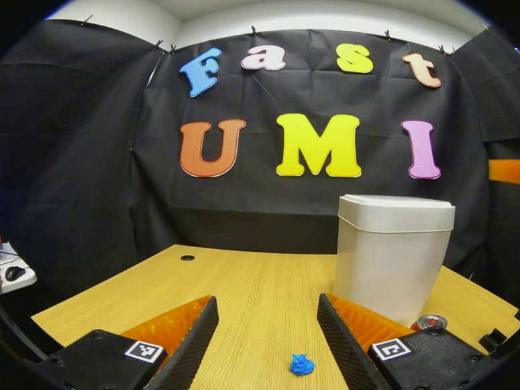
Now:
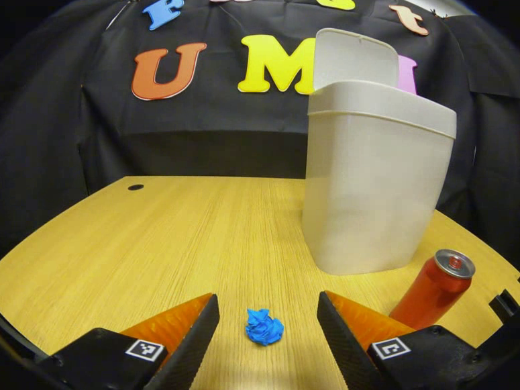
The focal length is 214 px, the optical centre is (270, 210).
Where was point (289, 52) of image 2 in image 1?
[319, 132]
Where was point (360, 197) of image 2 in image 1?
[374, 286]
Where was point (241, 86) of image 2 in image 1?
[279, 170]
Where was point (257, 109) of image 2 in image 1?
[294, 192]
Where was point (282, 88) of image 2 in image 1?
[315, 171]
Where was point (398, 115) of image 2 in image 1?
[404, 227]
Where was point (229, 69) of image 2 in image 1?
[268, 151]
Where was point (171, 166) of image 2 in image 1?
[217, 238]
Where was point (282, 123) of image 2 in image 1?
[316, 206]
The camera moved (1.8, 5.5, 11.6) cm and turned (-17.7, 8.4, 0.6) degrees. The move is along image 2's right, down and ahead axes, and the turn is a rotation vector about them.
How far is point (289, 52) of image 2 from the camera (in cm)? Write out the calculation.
Same point in image 1: (319, 132)
Lens distortion: too large to triangulate
Depth ≈ 56.8 cm
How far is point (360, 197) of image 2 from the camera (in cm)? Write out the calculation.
Same point in image 1: (374, 286)
Lens distortion: too large to triangulate
Depth ≈ 22.8 cm
